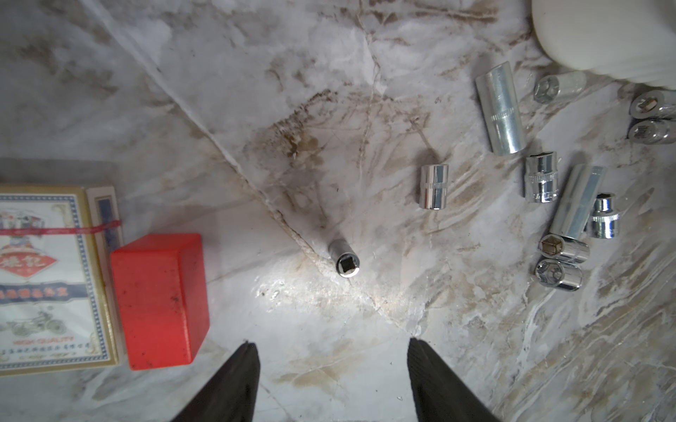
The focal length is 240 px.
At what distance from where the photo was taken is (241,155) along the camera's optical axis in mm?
130

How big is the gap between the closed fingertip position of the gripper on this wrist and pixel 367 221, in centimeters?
7.7

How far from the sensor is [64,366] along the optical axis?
11.6 cm

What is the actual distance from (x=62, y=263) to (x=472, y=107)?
230 mm

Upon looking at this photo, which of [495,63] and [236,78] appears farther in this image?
[495,63]

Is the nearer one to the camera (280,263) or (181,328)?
(181,328)

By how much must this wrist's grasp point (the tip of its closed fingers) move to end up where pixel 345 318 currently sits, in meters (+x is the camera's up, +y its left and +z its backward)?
(-0.013, -0.008, -0.067)

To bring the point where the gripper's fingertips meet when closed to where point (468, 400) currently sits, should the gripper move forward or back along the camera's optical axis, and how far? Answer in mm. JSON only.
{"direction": "back", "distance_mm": 32}

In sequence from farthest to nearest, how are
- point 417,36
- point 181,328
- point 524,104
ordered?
1. point 524,104
2. point 417,36
3. point 181,328

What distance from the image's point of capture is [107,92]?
11.4cm

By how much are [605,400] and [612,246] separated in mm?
152

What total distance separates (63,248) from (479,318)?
9.96 inches

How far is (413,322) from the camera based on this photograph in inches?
6.77

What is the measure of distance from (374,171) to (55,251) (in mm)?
160

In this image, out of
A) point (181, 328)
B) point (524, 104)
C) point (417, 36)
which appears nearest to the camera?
point (181, 328)

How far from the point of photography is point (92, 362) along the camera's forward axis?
0.389ft

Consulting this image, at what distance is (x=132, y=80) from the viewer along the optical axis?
4.54 inches

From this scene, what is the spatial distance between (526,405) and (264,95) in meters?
0.313

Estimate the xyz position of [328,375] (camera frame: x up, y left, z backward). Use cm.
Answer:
(-10.3, 0.4, -16.9)

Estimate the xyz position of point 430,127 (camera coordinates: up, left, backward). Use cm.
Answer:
(5.3, -5.9, -14.6)

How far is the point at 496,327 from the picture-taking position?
0.187 meters

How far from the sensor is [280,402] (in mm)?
166

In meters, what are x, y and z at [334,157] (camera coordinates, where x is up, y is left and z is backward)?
(0.034, 0.000, -0.139)

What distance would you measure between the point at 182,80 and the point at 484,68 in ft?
0.560

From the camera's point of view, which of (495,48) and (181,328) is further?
(495,48)

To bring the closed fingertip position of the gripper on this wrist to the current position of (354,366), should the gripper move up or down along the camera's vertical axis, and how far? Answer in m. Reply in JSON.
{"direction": "down", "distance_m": 0.048}

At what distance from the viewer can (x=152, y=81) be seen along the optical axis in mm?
117
